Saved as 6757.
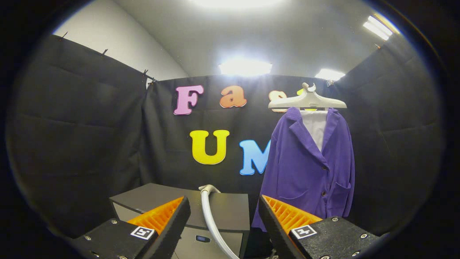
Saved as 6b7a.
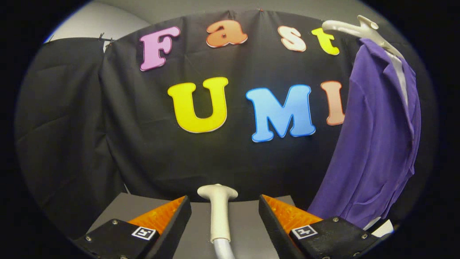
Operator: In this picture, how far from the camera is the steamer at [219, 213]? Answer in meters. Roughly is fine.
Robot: 0.3 m
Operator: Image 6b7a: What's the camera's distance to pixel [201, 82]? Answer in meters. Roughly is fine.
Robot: 0.7 m
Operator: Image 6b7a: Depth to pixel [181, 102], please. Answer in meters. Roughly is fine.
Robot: 0.7 m
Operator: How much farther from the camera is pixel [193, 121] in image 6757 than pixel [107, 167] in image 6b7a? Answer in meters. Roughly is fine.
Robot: 0.6 m
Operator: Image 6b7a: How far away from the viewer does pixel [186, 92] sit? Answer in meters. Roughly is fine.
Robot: 0.7 m
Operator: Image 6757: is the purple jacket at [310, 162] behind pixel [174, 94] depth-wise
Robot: no
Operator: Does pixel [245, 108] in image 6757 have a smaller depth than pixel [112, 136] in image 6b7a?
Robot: no
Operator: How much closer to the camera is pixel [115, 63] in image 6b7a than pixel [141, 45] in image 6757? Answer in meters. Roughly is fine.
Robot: 0.8 m
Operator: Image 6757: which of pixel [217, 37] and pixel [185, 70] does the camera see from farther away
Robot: pixel [185, 70]
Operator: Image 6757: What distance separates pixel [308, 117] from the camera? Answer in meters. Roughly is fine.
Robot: 0.5 m
